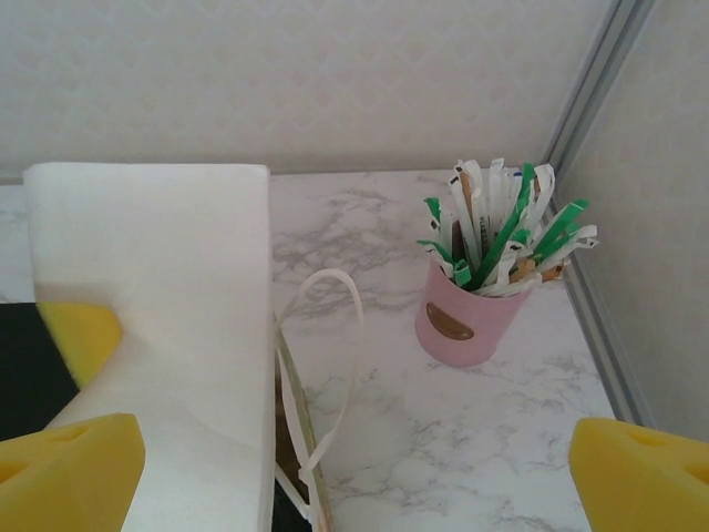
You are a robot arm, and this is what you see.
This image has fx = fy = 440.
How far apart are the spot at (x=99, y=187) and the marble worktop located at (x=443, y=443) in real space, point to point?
Just about 41.8 cm.
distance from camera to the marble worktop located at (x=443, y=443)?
47.2 cm from the camera.
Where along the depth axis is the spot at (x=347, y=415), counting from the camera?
Around 49.1 cm.
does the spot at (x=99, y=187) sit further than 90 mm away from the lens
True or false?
True
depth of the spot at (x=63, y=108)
It's 62.5 cm away.
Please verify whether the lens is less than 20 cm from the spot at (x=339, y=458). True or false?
False
